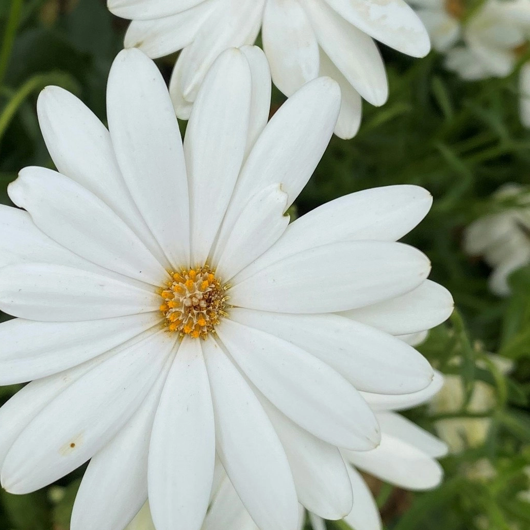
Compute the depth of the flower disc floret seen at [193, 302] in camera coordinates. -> 5.8 inches.
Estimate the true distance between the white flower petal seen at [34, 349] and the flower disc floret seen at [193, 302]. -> 1.0 inches.
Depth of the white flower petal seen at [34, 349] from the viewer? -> 5.2 inches.
